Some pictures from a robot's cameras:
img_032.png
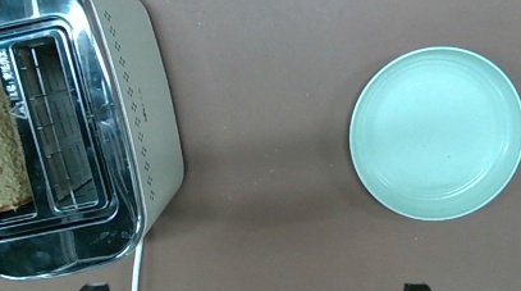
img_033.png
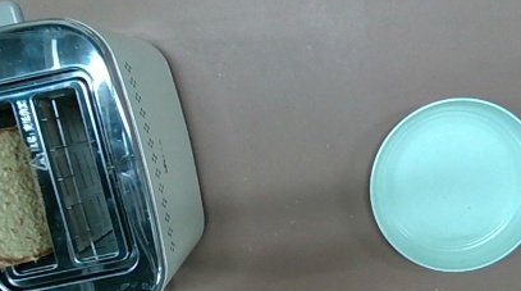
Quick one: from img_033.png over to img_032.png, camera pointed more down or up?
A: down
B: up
A
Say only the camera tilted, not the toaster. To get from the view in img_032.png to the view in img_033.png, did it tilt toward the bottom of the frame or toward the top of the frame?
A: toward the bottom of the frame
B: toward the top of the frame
B
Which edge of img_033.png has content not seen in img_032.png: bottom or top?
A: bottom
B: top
B
